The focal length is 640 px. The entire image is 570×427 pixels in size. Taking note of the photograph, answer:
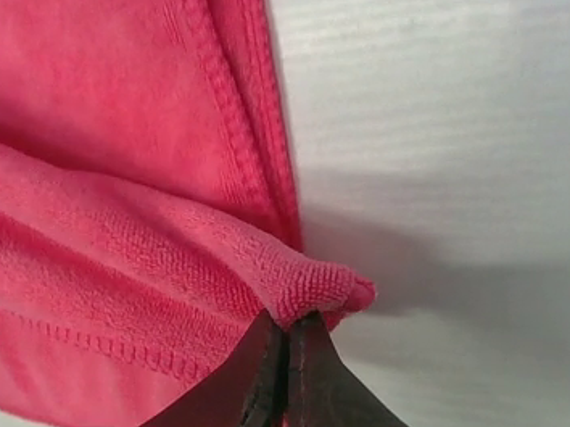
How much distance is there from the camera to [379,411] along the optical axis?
0.085 metres

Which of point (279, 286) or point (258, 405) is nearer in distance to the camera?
point (258, 405)

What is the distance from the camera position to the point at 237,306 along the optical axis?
16.2 centimetres

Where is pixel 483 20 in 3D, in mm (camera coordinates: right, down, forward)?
(40, -39, 128)

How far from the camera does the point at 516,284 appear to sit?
138 mm

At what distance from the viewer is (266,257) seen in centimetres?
15.1

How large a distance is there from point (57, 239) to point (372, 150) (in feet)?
0.327

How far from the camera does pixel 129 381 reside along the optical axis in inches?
7.99

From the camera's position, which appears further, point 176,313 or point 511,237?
point 176,313

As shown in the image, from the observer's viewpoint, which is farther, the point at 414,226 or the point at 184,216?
the point at 184,216

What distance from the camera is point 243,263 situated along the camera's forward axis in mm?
155

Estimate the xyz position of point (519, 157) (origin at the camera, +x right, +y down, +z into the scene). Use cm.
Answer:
(4.9, -1.2, 13.1)

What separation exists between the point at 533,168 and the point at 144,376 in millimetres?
131

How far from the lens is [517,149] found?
0.131 m

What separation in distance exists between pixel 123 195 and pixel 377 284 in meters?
0.077

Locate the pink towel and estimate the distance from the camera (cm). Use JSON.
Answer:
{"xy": [4, 41], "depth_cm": 19.9}

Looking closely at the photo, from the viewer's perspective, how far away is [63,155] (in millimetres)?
198

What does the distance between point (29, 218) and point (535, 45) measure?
0.484 feet
